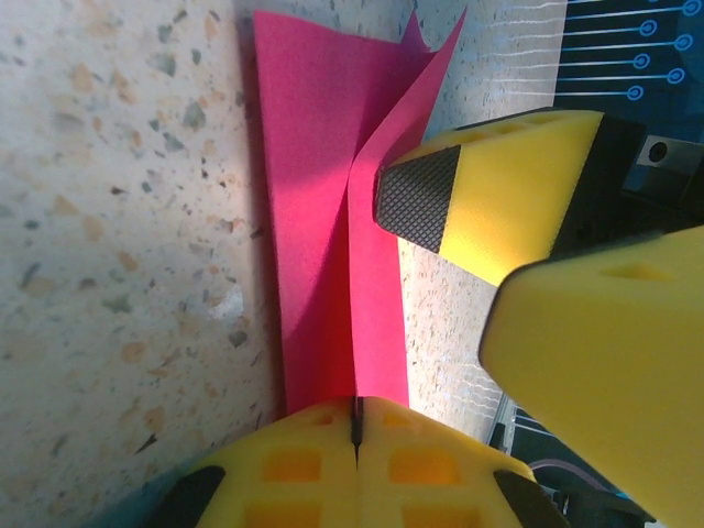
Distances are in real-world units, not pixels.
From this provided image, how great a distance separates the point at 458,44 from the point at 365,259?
9.8 cm

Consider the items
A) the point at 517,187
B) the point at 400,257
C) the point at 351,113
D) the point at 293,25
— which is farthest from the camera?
the point at 400,257

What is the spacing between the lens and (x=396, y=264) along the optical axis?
0.12 meters

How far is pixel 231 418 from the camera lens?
0.07 m

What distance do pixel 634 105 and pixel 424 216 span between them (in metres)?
0.59

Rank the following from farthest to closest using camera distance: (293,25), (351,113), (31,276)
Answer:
(351,113), (293,25), (31,276)

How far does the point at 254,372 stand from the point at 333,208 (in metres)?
0.04

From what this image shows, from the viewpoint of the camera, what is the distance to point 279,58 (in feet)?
0.22

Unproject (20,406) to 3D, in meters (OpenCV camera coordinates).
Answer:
(-0.034, 0.015, 0.043)

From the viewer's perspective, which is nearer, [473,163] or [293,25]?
[293,25]

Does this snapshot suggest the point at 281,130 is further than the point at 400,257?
No

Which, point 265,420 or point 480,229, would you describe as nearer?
point 265,420

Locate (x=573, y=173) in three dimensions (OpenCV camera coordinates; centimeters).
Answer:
(6.0, -2.4, 11.4)

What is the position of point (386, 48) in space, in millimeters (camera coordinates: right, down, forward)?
(8, -49, 98)

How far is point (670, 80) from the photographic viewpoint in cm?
52.6

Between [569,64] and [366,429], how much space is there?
646mm

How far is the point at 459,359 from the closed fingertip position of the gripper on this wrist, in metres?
0.16

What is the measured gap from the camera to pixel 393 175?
0.10 meters

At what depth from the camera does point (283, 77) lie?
0.225 ft

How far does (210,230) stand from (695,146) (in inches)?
5.16

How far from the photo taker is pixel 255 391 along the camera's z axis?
0.255ft

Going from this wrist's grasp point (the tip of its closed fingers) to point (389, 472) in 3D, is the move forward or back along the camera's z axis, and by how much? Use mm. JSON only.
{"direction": "back", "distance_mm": 31}

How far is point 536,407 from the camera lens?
0.05 meters

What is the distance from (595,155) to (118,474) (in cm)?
12.5

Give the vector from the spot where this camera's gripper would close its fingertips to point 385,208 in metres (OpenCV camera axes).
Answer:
(0.007, -0.048, 0.014)

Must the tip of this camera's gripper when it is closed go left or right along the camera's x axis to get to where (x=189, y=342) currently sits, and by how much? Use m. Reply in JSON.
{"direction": "left", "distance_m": 0.025}

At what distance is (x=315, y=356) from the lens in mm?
91
